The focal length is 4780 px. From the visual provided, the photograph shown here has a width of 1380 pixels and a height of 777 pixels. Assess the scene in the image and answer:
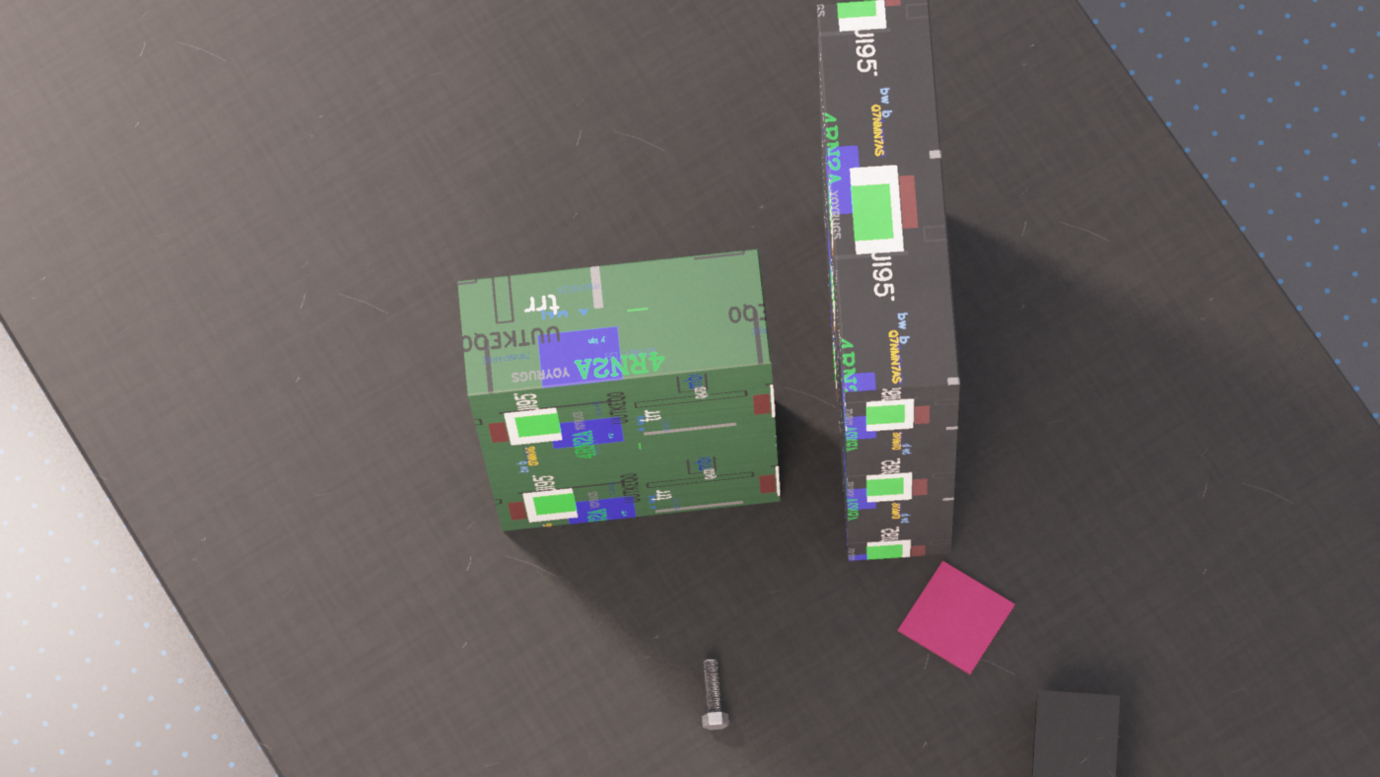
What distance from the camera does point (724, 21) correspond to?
2.750 metres

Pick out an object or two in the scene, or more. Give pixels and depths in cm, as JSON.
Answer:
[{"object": "tile", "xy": [956, 617], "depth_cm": 262.8}, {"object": "bolt", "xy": [713, 698], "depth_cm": 261.2}]

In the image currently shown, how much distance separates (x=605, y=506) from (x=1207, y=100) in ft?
3.091

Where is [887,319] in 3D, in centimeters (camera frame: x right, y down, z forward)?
(9.8, -3.4, 237.7)

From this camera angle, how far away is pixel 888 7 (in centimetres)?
243.0

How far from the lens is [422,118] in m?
2.738

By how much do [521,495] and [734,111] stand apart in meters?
0.280

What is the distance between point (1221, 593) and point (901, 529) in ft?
0.607

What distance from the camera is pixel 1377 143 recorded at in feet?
11.206

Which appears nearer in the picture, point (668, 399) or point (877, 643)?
point (668, 399)

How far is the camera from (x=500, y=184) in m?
2.723

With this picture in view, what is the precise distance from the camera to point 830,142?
2.408 metres

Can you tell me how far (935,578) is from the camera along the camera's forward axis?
8.648 feet

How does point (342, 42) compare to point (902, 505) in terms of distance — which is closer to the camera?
point (902, 505)

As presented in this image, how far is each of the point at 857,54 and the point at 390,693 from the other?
1.533ft

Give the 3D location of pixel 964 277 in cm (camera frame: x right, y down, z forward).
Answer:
(15.5, -6.3, 269.4)

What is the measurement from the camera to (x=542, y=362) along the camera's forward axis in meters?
2.436

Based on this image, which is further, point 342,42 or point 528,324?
point 342,42
